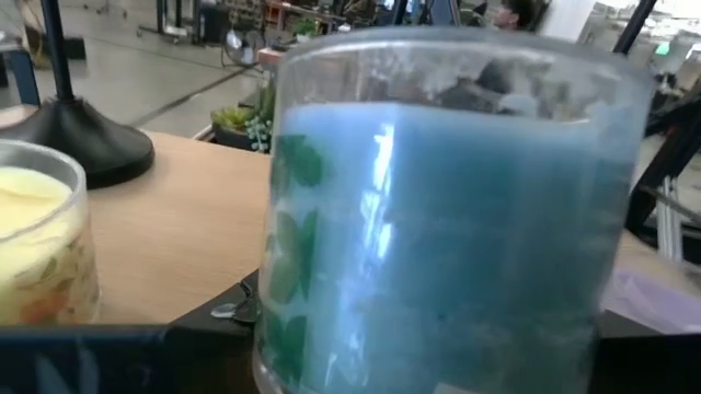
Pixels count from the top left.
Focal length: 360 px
Is it a move to the right to line the TCP up with the yellow candle? True or false?
Answer:
False
